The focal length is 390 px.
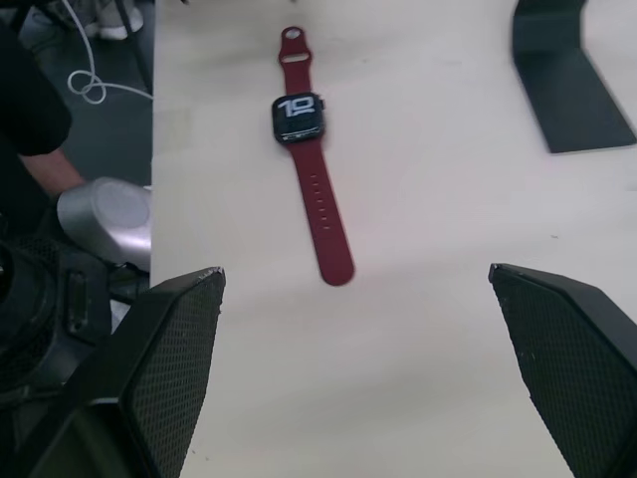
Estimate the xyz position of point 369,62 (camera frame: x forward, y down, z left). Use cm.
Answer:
(29.3, -13.2, -3.7)

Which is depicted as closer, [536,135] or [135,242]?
[536,135]

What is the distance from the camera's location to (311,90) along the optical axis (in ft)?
0.93

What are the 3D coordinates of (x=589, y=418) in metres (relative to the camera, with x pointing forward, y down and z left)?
(0.067, 0.030, -0.046)

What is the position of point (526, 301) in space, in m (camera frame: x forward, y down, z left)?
(0.086, 0.013, -0.045)

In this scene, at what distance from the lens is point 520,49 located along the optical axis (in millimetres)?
282

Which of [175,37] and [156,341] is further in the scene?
[175,37]

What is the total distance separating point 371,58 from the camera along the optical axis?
0.29 metres

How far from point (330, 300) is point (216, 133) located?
145mm

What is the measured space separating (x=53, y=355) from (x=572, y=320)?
0.30 metres

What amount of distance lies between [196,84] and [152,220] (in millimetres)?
118

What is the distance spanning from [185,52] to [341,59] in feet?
0.42

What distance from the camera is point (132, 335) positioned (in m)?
0.07

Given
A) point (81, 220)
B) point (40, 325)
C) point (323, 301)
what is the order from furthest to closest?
point (81, 220) > point (40, 325) > point (323, 301)

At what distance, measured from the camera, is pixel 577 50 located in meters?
0.28

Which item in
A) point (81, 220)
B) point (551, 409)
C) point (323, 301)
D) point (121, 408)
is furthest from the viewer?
point (81, 220)

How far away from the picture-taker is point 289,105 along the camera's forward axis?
0.27 meters

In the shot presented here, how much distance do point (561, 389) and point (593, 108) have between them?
25.0cm

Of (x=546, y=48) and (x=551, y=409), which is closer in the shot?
(x=551, y=409)

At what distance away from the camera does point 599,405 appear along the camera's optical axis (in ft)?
0.21

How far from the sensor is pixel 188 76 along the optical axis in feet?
1.00

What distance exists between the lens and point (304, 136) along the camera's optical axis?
10.11 inches

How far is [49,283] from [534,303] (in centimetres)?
30.9
